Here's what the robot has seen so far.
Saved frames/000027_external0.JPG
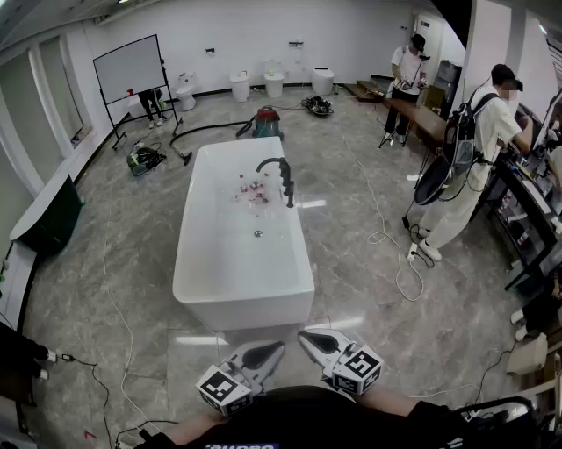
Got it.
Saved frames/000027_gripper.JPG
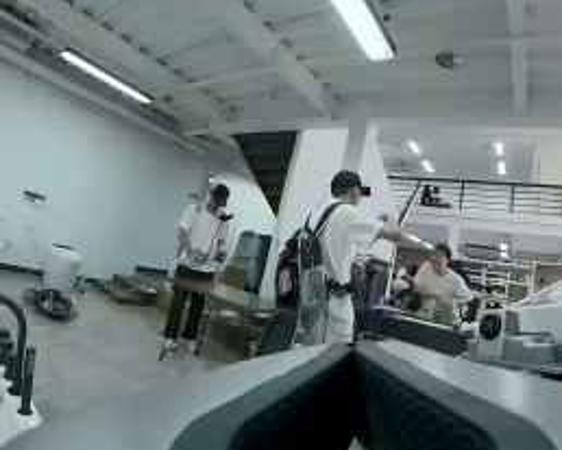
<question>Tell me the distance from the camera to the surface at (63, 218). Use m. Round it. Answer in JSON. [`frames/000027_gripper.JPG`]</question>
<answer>{"estimate_m": 4.7}</answer>
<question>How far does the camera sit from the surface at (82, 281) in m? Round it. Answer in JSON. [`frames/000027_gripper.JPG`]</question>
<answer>{"estimate_m": 4.6}</answer>
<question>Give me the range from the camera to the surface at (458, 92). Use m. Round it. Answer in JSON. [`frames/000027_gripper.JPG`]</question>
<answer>{"estimate_m": 2.7}</answer>
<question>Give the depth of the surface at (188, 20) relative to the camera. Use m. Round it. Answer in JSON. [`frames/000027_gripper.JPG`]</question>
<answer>{"estimate_m": 2.8}</answer>
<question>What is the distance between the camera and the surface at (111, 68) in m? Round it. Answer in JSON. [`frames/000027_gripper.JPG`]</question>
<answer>{"estimate_m": 4.1}</answer>
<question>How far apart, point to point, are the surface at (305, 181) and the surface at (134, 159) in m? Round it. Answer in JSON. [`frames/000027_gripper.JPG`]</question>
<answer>{"estimate_m": 3.1}</answer>
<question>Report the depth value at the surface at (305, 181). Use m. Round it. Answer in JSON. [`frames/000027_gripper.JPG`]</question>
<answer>{"estimate_m": 4.1}</answer>
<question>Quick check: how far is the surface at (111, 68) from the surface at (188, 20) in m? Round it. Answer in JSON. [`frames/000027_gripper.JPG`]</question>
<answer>{"estimate_m": 2.0}</answer>
